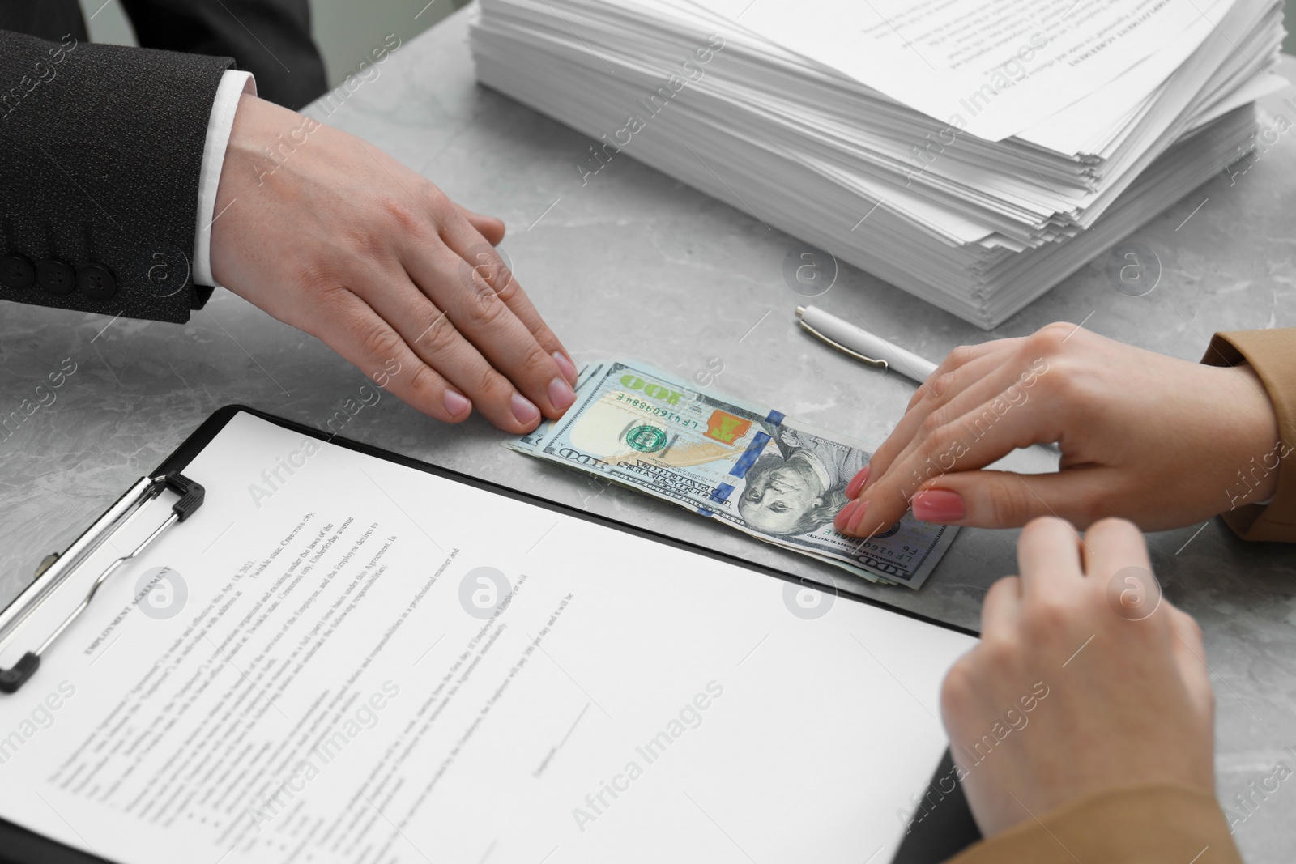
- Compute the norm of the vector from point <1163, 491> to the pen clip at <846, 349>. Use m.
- 0.127 m
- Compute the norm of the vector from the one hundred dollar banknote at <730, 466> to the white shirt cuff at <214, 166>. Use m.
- 0.207 m
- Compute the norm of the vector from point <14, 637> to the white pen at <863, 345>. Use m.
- 0.292 m
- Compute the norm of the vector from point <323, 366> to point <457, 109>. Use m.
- 0.175 m
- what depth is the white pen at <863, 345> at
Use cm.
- 44.8 cm
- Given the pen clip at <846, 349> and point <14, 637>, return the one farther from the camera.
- The pen clip at <846, 349>
